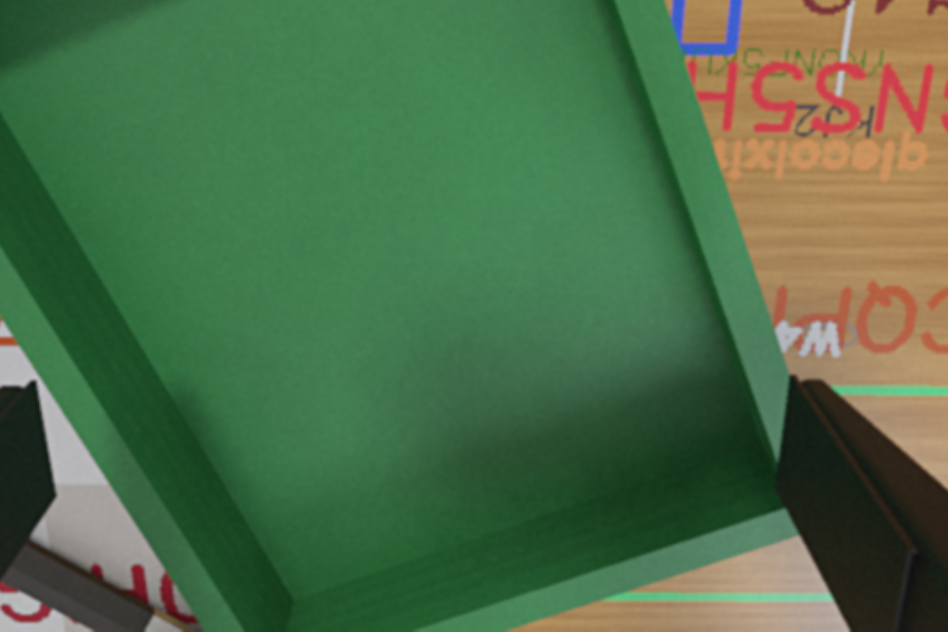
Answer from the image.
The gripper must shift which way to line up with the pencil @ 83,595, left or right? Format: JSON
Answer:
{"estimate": "left"}
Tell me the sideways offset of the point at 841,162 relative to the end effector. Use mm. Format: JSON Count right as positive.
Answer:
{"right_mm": 59}
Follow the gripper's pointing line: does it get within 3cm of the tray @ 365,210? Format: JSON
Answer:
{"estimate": true}
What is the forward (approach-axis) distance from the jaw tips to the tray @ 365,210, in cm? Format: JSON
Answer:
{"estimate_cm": 3.2}
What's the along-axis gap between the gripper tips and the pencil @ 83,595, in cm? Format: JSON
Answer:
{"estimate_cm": 3.1}
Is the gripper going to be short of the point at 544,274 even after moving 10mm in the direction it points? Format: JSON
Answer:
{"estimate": true}
